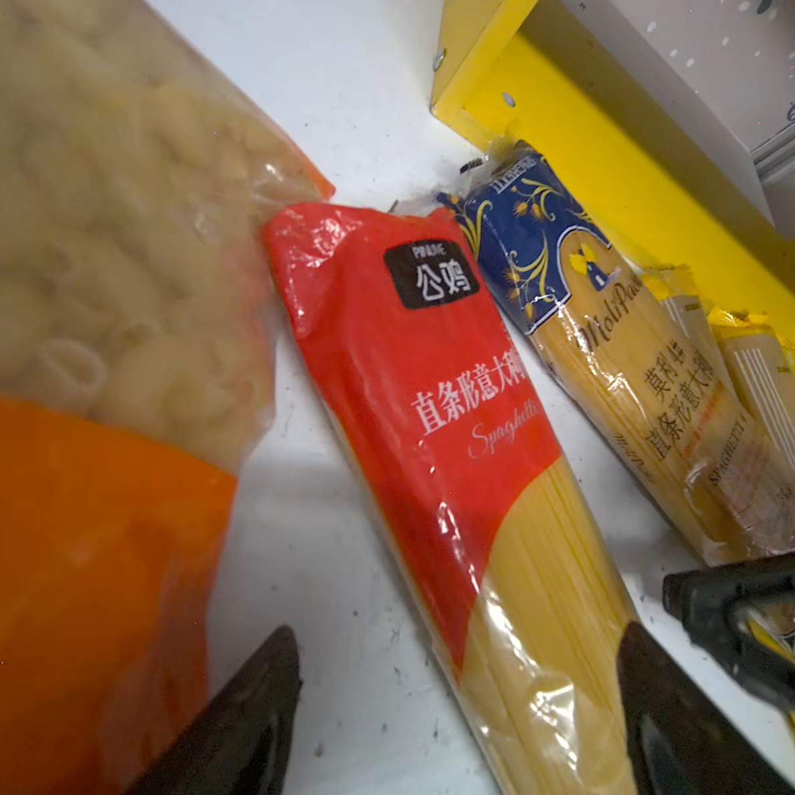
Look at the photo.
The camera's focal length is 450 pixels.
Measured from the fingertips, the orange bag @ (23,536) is 7.4 cm away.
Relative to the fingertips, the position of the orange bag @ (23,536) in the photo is higher.
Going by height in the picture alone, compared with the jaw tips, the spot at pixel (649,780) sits lower.
